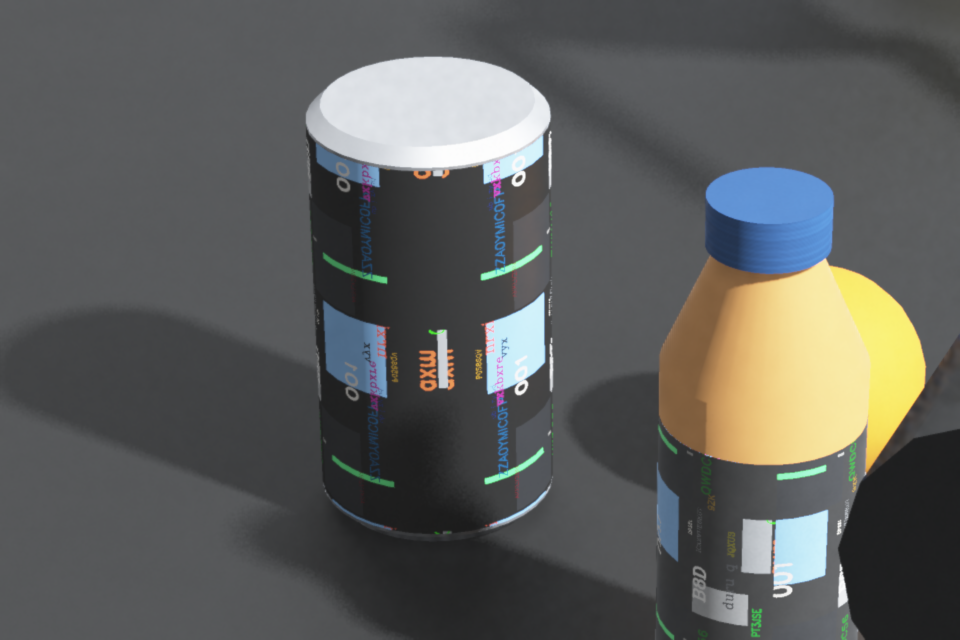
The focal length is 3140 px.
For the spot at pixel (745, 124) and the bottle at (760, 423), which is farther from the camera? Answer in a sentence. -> That's the spot at pixel (745, 124).
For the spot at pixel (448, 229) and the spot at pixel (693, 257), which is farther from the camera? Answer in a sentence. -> That's the spot at pixel (693, 257).
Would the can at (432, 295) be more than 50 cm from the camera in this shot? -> Yes
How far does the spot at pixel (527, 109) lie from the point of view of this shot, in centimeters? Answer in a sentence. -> I'd estimate 84.0 cm.
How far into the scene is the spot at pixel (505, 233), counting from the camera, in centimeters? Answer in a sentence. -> The depth is 83.6 cm.
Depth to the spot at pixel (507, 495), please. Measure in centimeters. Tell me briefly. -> Maybe 87.5 cm.
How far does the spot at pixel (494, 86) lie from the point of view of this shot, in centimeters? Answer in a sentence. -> That's 85.4 cm.
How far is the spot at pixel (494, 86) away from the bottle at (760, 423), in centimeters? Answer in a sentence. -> They're about 15.6 cm apart.
